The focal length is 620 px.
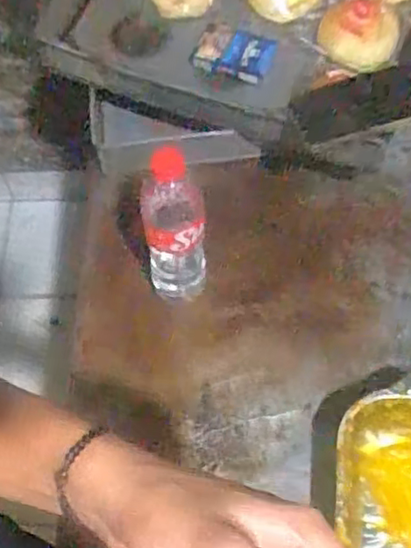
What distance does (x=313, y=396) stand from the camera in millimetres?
741

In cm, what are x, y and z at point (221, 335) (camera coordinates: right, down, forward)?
(1.8, 8.1, 77.9)

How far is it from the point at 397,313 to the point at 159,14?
0.531 metres

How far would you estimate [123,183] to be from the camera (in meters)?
0.909

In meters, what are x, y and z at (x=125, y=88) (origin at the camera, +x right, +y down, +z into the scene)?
(-0.107, -0.222, 0.873)

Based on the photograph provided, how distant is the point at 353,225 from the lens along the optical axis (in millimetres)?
862

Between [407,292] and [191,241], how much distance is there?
300 mm

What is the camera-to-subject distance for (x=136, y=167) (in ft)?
2.936

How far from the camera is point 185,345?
766mm

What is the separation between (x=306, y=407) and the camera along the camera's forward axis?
733 mm

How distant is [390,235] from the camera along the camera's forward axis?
85.5cm

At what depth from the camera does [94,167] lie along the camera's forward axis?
0.941m

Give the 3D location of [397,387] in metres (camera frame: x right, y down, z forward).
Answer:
(0.203, 0.127, 0.678)

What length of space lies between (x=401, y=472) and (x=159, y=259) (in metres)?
0.371

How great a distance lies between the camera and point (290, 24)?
3.076 feet
